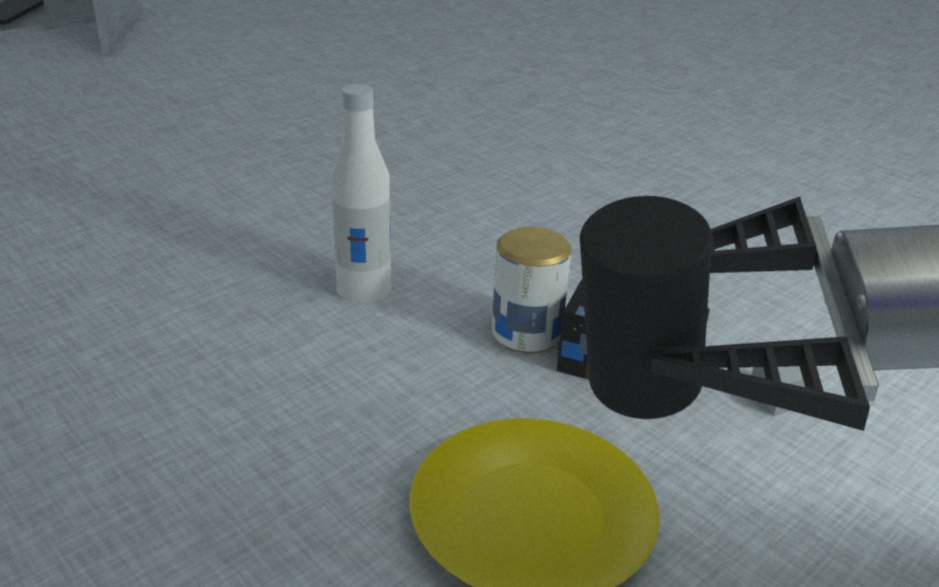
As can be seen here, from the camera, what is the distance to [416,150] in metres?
1.335

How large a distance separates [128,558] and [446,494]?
24.7cm

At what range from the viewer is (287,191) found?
3.968 feet

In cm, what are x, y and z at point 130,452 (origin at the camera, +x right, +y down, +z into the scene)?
(-29.2, 13.7, 78.5)

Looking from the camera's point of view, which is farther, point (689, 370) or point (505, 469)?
point (505, 469)

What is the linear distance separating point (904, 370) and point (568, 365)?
1.134 ft

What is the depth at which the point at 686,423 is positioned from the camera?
84.3 cm

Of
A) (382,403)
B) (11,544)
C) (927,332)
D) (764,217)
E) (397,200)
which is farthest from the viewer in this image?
(397,200)

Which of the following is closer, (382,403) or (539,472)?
(539,472)

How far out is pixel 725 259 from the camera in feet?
1.188

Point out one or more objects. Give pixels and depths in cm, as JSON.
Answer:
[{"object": "bottle", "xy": [361, 204], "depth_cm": 92.8}, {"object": "can", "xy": [530, 288], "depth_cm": 88.0}]

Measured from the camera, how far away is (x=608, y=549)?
27.60 inches

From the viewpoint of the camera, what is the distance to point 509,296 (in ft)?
2.934

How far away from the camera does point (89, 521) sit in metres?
0.718

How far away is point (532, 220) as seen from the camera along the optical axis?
1167mm

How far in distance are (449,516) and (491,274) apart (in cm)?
38.6

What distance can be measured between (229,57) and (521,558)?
1.235 m

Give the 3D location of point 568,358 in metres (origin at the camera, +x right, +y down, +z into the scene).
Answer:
(0.096, 0.063, 0.888)
